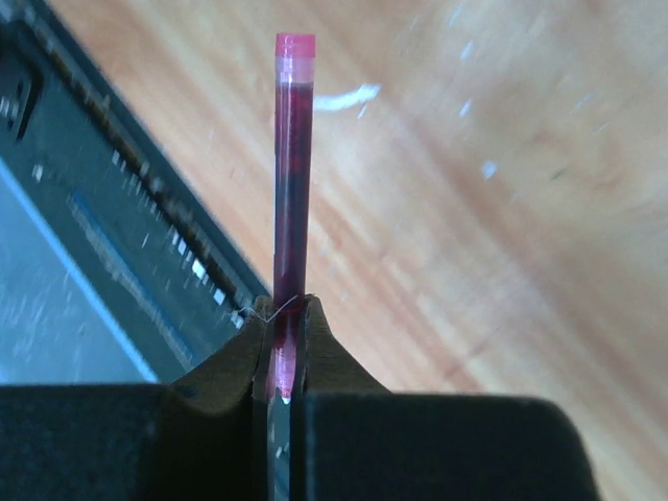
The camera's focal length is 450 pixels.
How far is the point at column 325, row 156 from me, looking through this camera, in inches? 8.7in
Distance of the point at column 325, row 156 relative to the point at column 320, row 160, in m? 0.003m
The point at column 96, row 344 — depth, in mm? 381mm
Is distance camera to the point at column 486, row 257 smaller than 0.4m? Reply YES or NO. YES
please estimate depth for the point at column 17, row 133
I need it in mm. 338mm
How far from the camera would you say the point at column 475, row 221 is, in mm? 195mm
